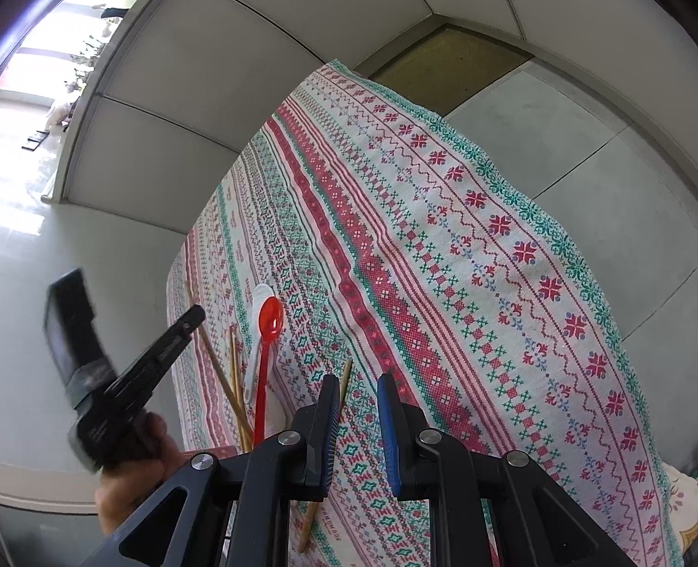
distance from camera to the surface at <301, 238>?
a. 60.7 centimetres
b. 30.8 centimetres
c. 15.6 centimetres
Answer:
b
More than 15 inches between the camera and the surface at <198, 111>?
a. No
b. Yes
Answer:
b
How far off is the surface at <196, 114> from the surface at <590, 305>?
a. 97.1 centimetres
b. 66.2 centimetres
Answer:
a
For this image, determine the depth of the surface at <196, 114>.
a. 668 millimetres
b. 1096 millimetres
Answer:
a
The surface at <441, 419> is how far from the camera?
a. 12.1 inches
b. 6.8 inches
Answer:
b
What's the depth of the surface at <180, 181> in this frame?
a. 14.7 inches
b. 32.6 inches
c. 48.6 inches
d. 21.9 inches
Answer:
b
